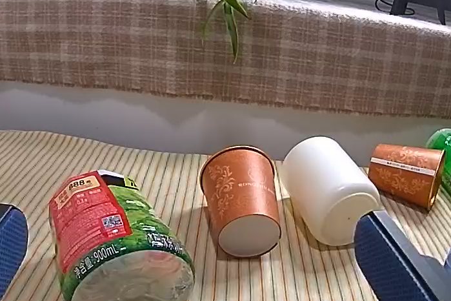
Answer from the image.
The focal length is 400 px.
Tell me how wide the orange patterned paper cup seen at column 237, row 178 is. Round it. Don't use digits.
Two inches.
What's the straight distance from the white plastic cup seen at column 331, row 192 over to the orange patterned paper cup seen at column 237, row 178? Round it. Don't use digits.
Three inches.
